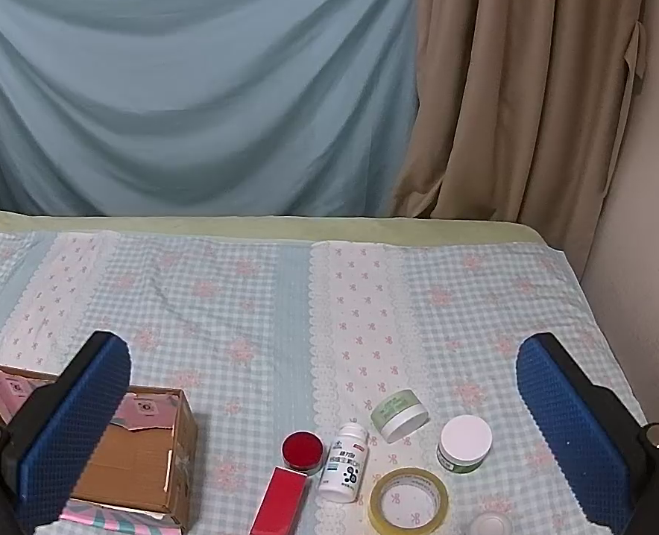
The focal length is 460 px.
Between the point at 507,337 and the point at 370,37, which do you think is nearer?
the point at 507,337

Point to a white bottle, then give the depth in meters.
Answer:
(344, 463), 0.517 meters

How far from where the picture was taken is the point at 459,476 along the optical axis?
533 mm

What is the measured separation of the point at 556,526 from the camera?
0.455m

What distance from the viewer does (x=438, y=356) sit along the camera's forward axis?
2.243ft

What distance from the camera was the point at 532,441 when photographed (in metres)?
0.556

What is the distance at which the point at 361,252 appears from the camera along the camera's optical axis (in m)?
0.869

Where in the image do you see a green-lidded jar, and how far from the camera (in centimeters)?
(399, 415), 55.4 centimeters

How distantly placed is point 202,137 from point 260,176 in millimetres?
184

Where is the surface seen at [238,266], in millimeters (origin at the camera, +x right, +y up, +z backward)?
(-170, 0, -840)

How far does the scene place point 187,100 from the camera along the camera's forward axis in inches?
39.64

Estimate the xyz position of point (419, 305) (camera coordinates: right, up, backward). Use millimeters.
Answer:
(152, -67, -764)

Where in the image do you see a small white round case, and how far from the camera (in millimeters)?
[488,533], 446 millimeters

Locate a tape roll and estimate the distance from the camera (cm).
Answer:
(408, 503), 51.0 cm

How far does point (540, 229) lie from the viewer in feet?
3.316

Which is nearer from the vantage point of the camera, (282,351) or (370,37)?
(282,351)

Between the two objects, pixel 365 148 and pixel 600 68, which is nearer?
pixel 600 68

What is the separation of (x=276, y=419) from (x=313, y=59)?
77.2cm

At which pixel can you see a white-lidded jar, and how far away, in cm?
(464,443), 52.3 cm

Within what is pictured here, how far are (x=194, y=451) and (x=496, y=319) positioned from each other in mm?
514

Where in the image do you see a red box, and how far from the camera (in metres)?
[277,507], 0.466 metres

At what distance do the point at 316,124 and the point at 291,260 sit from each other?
0.405 metres

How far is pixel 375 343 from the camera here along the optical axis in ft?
2.326
